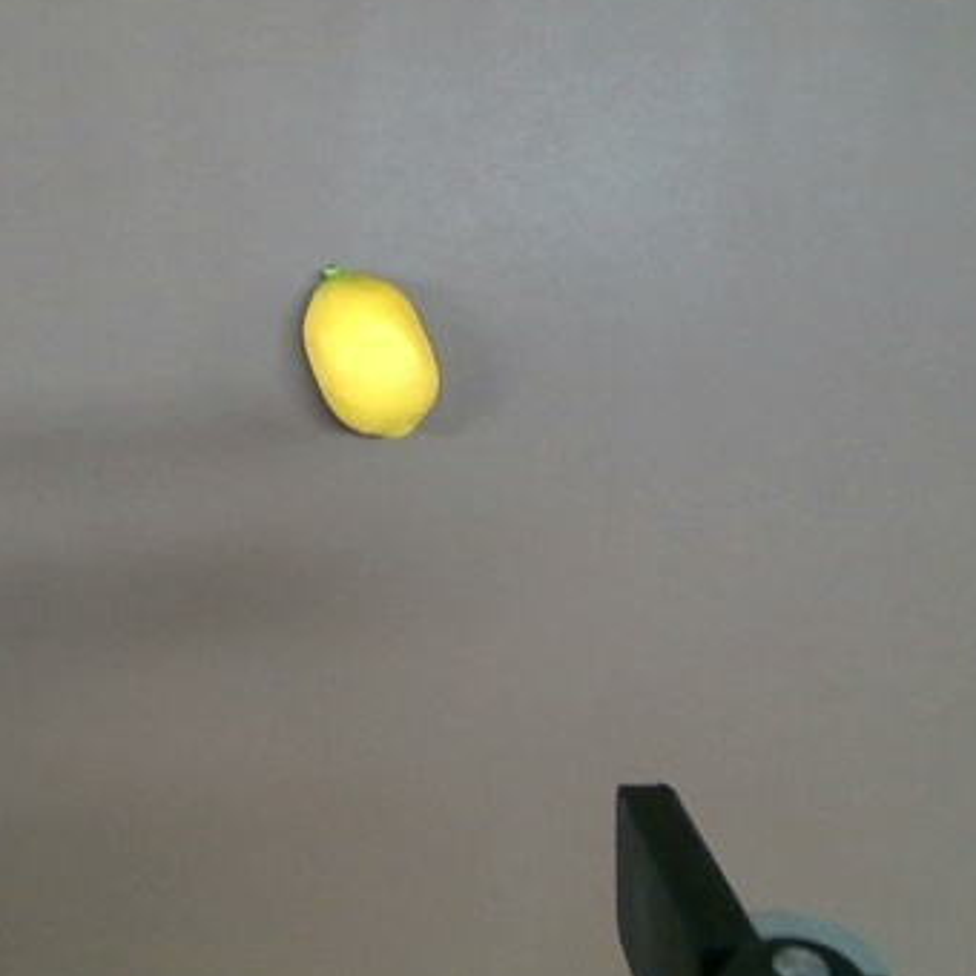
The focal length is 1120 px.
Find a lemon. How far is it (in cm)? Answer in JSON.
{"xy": [363, 328], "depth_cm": 54.0}
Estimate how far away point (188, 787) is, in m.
0.628
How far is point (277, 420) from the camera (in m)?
0.602
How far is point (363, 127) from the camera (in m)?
0.583
